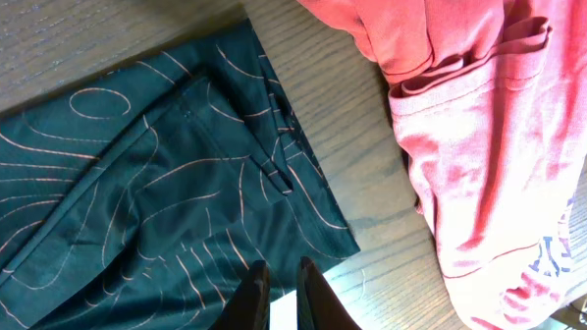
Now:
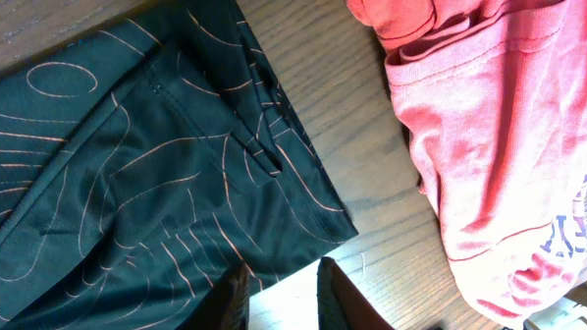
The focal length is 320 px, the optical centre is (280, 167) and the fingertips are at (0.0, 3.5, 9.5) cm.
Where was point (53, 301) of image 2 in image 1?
[70, 310]
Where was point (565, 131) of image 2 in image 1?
[549, 158]
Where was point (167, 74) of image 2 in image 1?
[197, 101]
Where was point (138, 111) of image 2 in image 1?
[168, 133]
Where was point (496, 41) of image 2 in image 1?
[486, 79]
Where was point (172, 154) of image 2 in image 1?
[196, 173]
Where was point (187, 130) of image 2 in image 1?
[213, 151]
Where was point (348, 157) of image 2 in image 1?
[352, 179]
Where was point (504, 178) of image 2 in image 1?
[494, 200]
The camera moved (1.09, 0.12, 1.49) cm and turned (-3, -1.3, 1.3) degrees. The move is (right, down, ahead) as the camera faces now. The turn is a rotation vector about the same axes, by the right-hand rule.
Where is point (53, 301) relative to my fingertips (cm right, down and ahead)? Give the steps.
Same point in image 1: (70, 310)
Lens distortion: small
With the camera's turn undone = (70, 310) rotated by (3, 1.3, -1.3) degrees = (88, 293)
Parallax in x = 88 − 53 = 35 px
Pixels from centre = 88 − 280 = -192 px
Depth = (focal length × move right − pixels from centre × move ahead) ÷ parallax = (320 × 1.09 − (-192) × 1.49) ÷ 35 = (348.8 − (-286.08)) ÷ 35 = 634.88 ÷ 35 = 18.1 cm
Right of the camera ≈ -13.0 cm
Down from the camera ≈ 7.7 cm
From the fingertips = (right, down, depth) − fingertips = (-13.0, 7.7, 18.1) − (0.0, 3.5, 9.5) = (-13.0, 4.2, 8.6) cm
Between the fingers? no
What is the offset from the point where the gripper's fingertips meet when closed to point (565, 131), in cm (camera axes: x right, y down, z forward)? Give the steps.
Same point in image 1: (549, 158)
Lens distortion: small
With the camera's turn undone = (549, 158) rotated by (3, 1.3, -1.3) degrees = (562, 135)
Parallax in y = 135 − 131 = 4 px, too small to triangulate
Depth ≈ 19.9 cm
Right of the camera ≈ 18.0 cm
Down from the camera ≈ -2.3 cm
From the fingertips = (right, down, depth) − fingertips = (18.0, -2.3, 19.9) − (0.0, 3.5, 9.5) = (18.0, -5.8, 10.4) cm
Between the fingers? no
